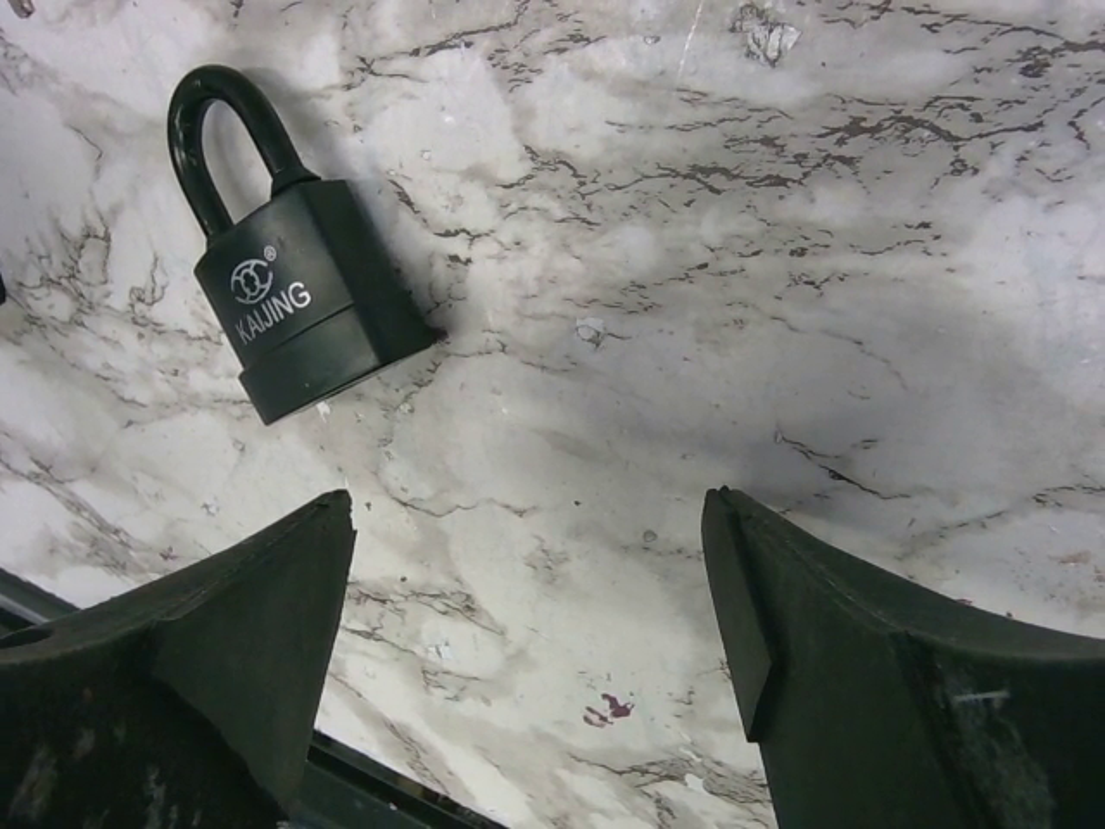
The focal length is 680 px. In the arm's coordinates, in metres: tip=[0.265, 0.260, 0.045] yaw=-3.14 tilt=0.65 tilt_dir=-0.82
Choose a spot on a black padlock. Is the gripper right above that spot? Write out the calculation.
Black padlock: pixel (313, 306)
Where the gripper would land: (592, 451)
Offset right in the image ≈ -0.061 m
Offset up in the image ≈ 0.038 m
Image right, in the arm's axes = (cos(yaw), sin(yaw)) = (cos(-3.14), sin(-3.14)) = (-1.000, -0.002)
Image up, in the arm's axes = (-sin(yaw), cos(yaw)) = (0.002, -1.000)
Move = offset right * image right + offset up * image up = -0.061 * (-1.000, -0.002) + 0.038 * (0.002, -1.000) = (0.061, -0.038) m
New position = tip + move = (0.265, 0.260) + (0.061, -0.038) = (0.326, 0.222) m
Length of the move = sqrt(0.061^2 + (-0.038)^2) = 0.072 m
Lined up (within 0.02 m)? 0.072 >= 0.02, so no
